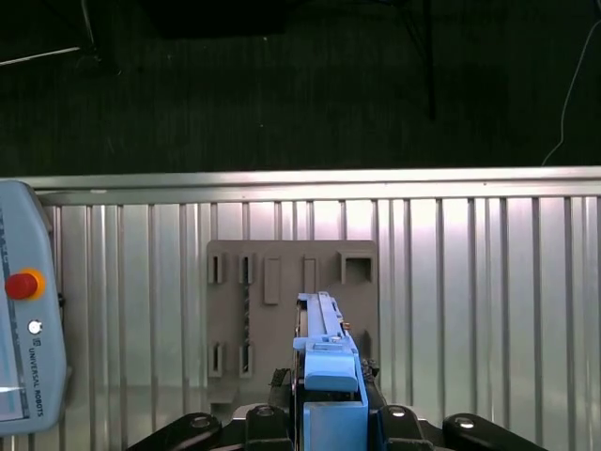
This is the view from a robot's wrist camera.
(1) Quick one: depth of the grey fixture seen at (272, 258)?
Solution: approximately 441 mm
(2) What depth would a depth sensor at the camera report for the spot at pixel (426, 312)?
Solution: approximately 454 mm
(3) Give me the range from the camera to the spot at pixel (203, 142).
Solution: approximately 1271 mm
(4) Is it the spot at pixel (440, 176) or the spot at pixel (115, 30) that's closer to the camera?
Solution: the spot at pixel (440, 176)
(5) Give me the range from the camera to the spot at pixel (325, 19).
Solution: approximately 1263 mm
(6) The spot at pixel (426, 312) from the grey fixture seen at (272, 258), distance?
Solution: approximately 200 mm
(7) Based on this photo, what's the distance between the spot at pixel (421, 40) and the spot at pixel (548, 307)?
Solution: approximately 1071 mm
